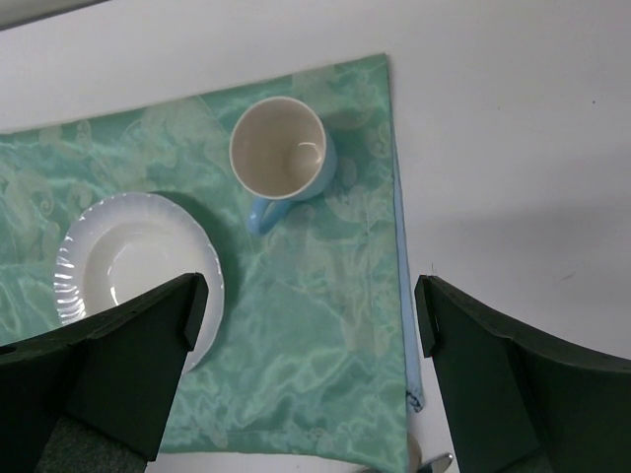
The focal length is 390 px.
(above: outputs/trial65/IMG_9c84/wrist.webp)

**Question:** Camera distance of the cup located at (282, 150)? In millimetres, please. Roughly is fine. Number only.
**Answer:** 395

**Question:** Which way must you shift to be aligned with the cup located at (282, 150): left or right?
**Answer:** left

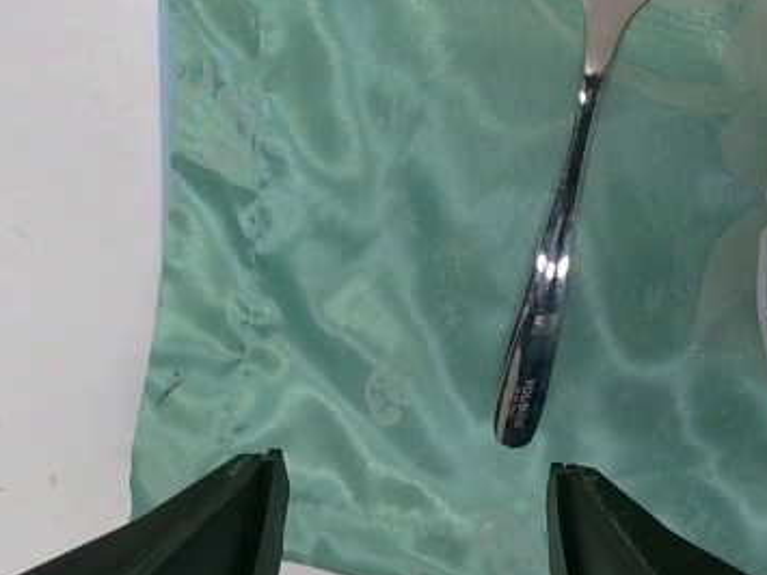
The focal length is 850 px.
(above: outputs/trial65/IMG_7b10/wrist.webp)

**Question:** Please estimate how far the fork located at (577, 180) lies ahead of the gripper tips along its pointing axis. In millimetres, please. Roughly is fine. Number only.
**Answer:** 105

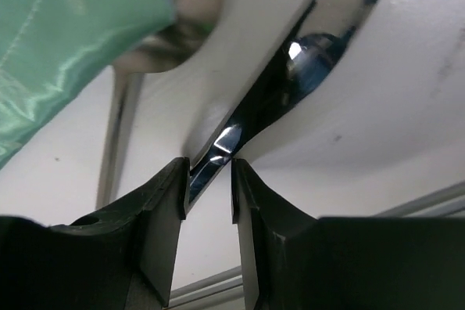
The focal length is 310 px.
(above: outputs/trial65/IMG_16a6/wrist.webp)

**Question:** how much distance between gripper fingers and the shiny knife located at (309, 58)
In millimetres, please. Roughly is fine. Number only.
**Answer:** 69

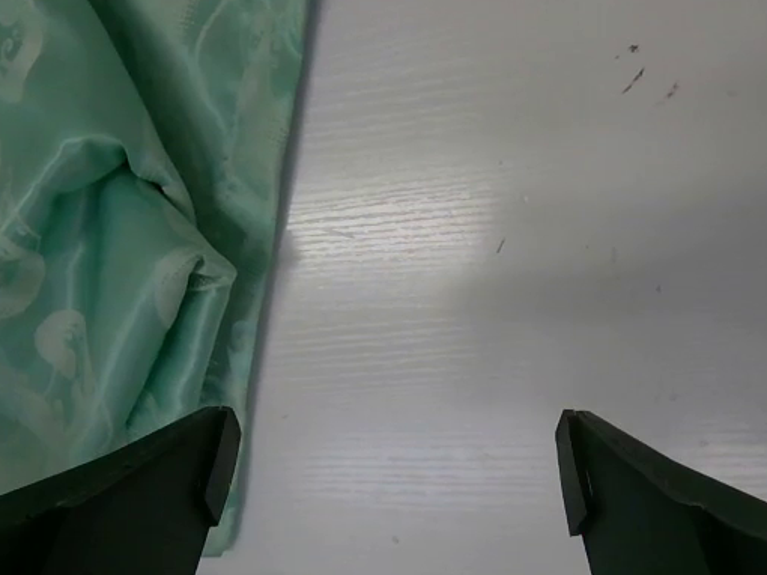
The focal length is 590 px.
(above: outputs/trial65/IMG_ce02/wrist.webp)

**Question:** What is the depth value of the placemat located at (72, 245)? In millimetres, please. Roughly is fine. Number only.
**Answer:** 284

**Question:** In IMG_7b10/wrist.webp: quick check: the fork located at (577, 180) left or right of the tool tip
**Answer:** right

